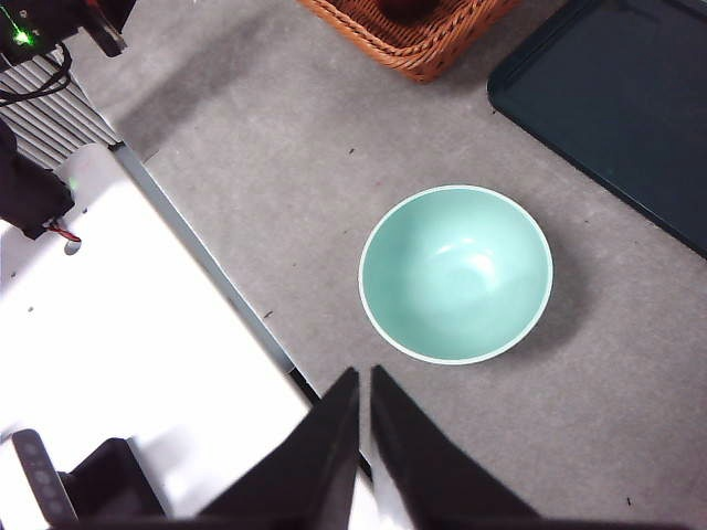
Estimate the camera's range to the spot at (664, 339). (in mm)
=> 316 mm
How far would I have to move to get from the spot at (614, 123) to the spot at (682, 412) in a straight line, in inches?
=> 8.2 in
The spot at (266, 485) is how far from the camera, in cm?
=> 7.3 cm
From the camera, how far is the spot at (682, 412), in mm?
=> 299 mm
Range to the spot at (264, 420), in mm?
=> 370 mm
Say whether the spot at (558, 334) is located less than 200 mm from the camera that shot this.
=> No
